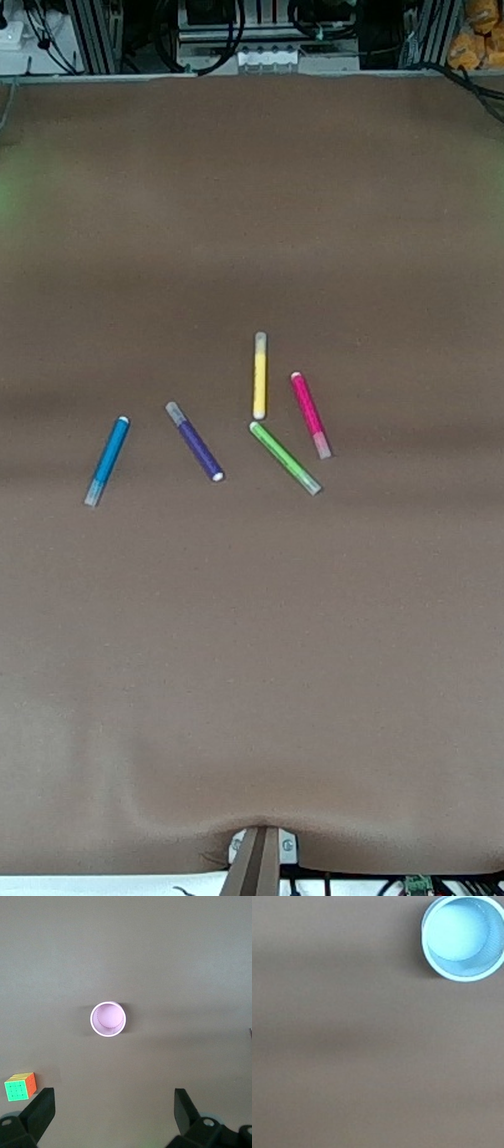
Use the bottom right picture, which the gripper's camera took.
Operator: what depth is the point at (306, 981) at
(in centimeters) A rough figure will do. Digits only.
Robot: 60
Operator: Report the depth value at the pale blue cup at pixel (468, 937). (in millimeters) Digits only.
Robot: 566
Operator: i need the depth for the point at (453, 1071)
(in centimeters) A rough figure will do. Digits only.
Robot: 62
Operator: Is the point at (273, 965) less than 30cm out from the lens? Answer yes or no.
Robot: No.
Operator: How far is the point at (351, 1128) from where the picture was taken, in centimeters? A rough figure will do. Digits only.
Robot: 65
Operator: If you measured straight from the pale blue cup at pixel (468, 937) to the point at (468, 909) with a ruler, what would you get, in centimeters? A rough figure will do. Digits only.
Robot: 3
